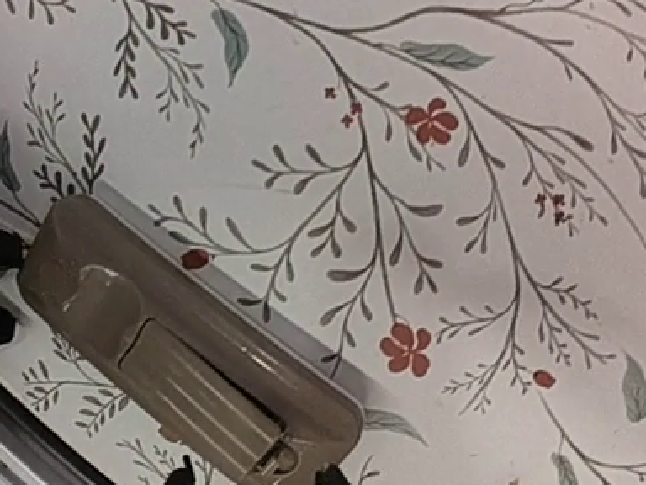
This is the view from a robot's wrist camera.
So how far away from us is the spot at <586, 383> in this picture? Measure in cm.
17.9 cm

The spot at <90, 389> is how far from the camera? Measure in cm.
20.9 cm

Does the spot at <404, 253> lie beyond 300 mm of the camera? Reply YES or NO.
NO

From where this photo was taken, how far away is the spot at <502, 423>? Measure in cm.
18.5 cm

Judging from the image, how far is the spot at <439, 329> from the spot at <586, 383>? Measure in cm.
5.6 cm

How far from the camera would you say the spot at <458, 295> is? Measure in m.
0.182 m

